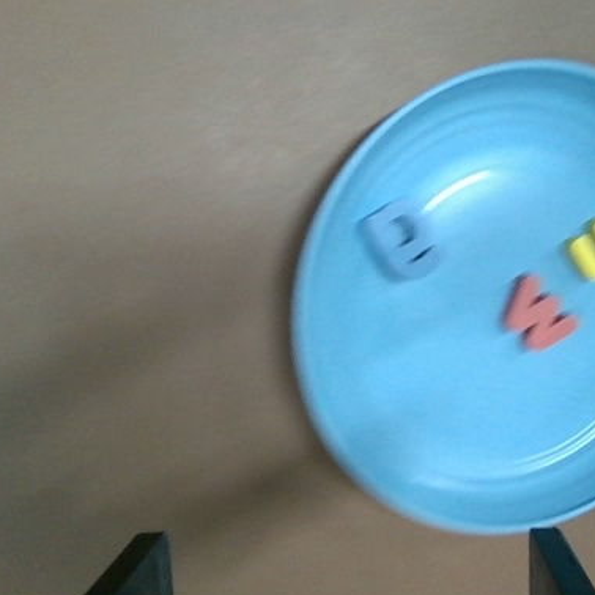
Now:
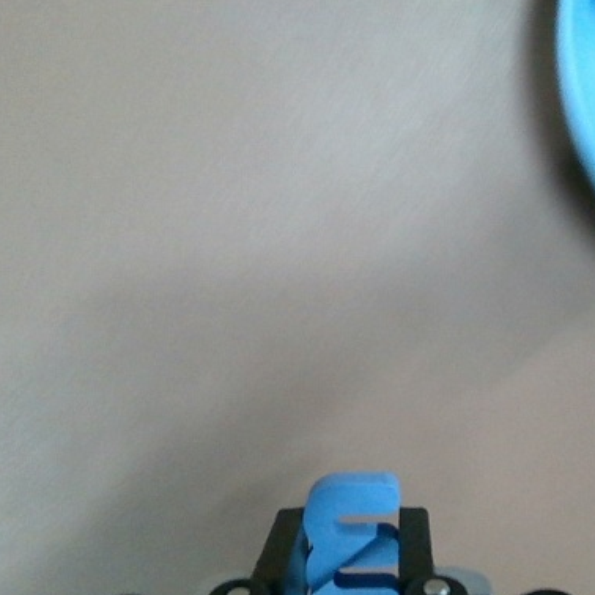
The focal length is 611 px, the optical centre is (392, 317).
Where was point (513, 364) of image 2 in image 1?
[215, 544]
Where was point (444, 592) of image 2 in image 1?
on the gripper
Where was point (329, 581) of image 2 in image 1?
moved
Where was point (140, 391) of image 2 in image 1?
out of view
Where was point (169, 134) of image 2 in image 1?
out of view
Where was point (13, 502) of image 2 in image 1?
out of view
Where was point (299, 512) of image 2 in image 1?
on the gripper
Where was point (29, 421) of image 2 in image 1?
out of view
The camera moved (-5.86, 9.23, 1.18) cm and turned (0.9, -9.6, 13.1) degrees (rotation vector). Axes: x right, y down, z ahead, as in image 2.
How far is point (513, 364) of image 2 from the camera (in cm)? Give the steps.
In image 1: (215, 544)
Lens distortion: small
Corrected for the turn = (215, 544) rotated by (-0.9, 9.6, -13.1) degrees = (375, 571)
Parallax in y = 571 - 364 = 207 px
Pixels from centre = 571 - 317 = 254 px
Depth = (focal length × move down - pixels from centre × move ahead) / parallax = (611 × 9.23 - 254 × 1.18) / 207 = (5639.53 - 299.72) / 207 = 5339.81 / 207 = 25.8 cm
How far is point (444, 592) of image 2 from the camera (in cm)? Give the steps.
In image 1: it moves with the camera, so can't triangulate
Estimated depth ≈ 11.5 cm
